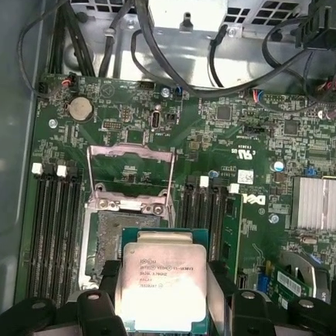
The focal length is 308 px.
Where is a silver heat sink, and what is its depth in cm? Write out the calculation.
Location: (321, 203)
Edge pixels: (321, 230), (324, 178)
Span in the image = sqrt((324 - 321)^2 + (230 - 178)^2) = 52 px
Real span ≈ 4.2 cm
Distance = focal length * real span / span in the image = 308 * 4.2 / 52 = 24.9 cm
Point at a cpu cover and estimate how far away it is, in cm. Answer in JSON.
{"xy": [130, 152], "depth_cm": 26.2}
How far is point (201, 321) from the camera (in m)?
0.155
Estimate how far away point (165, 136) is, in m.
0.263
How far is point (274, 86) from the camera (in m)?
0.274
